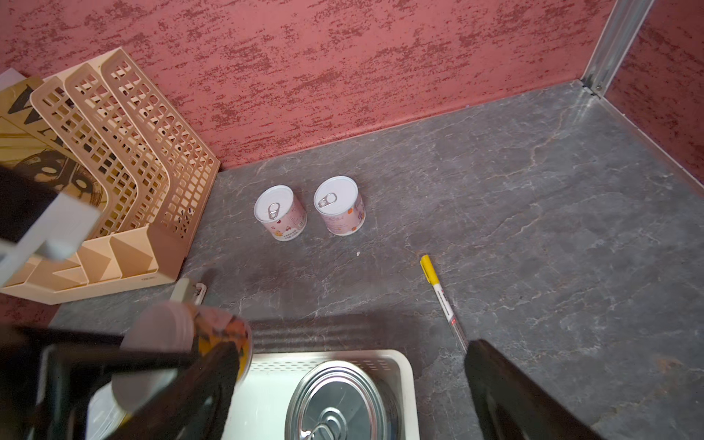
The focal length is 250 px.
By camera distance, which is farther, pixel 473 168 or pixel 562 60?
pixel 562 60

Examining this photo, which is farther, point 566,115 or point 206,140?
point 206,140

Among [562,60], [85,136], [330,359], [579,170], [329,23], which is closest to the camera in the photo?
[330,359]

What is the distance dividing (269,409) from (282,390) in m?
0.025

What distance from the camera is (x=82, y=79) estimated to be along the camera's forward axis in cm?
45.4

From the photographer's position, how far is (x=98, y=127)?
1.520 ft

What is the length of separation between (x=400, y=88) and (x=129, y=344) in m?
0.551

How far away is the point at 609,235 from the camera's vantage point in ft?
1.047

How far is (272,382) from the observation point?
32.8 centimetres

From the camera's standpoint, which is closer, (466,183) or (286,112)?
(466,183)

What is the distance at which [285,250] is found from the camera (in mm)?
447

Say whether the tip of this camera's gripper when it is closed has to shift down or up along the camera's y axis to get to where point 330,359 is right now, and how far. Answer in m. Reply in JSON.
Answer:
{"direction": "down", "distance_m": 0.086}

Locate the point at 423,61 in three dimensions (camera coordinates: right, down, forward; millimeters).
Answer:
(148, -281, 483)

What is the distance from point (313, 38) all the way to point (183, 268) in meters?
0.478

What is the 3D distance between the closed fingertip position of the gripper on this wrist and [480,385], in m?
0.047

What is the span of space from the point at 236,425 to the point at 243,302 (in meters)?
0.155

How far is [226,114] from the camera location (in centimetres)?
55.8

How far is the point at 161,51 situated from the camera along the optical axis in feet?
1.505

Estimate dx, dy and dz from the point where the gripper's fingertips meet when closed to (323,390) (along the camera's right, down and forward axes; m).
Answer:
(-0.022, 0.090, 0.118)

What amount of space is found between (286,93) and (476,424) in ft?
1.914

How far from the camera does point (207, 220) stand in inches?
21.64

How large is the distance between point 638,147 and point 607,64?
20.3 centimetres

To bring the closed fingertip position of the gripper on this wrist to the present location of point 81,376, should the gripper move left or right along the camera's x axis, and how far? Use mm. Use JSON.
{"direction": "left", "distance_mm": 121}

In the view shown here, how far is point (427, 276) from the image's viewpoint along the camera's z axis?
34.7 cm

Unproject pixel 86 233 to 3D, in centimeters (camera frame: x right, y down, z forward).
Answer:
(-14.8, 0.9, 14.0)

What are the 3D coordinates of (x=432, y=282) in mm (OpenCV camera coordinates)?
(117, 85, 339)

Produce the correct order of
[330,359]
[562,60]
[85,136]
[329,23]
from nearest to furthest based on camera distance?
[330,359]
[329,23]
[562,60]
[85,136]
